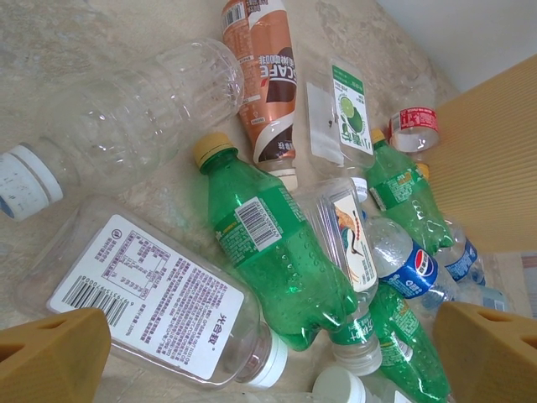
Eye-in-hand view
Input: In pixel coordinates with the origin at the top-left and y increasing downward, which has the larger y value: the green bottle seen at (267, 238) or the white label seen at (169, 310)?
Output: the white label
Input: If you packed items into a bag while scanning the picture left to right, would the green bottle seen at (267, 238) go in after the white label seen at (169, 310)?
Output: yes
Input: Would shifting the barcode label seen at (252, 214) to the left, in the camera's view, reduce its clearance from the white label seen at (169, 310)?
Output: yes
